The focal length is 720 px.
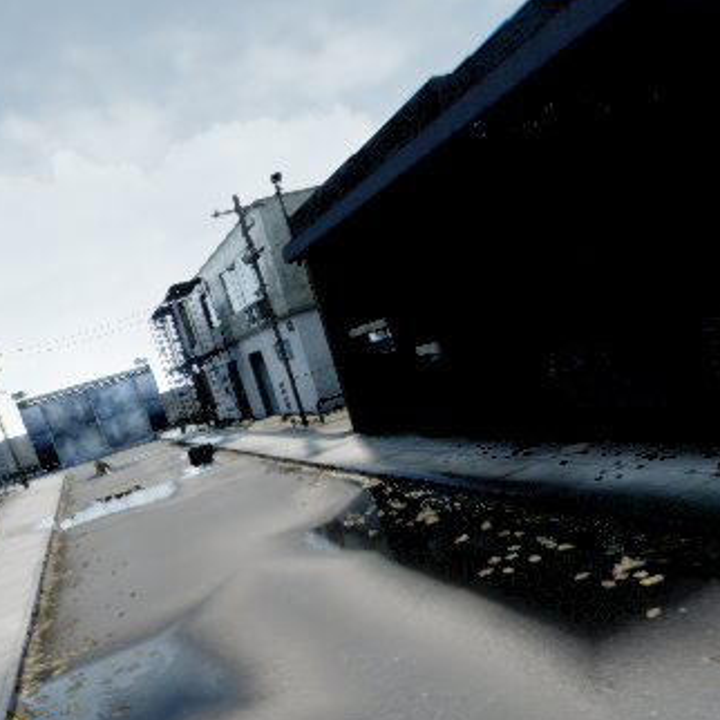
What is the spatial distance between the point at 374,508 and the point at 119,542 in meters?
7.91

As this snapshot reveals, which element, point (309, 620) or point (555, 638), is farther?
point (309, 620)

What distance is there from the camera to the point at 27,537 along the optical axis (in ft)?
72.0

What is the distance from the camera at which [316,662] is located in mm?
7280

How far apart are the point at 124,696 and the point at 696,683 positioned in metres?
6.14

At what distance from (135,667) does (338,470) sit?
397 inches

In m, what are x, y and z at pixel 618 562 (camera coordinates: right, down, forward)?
(2.87, 2.29, 7.76)

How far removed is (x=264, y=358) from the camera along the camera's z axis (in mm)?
40032

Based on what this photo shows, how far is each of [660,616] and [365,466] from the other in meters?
11.2

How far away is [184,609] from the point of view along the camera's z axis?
1050 centimetres

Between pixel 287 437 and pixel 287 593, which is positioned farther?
pixel 287 437

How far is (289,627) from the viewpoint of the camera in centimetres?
854

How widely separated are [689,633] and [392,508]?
7590 millimetres

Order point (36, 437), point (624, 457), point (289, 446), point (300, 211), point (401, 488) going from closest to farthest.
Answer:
1. point (624, 457)
2. point (401, 488)
3. point (300, 211)
4. point (289, 446)
5. point (36, 437)

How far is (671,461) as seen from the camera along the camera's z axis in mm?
10345

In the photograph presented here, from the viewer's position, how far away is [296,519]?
569 inches

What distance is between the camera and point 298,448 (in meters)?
24.4

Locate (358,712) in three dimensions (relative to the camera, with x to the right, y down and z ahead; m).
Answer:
(-0.01, 3.19, 6.01)

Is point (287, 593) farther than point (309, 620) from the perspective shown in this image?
Yes

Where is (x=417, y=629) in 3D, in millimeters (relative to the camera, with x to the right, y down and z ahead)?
(620, 2967, 7438)

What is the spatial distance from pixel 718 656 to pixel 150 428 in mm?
62575

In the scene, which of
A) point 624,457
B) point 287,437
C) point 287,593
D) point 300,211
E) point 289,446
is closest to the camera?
point 287,593

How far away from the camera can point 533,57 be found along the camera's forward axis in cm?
995
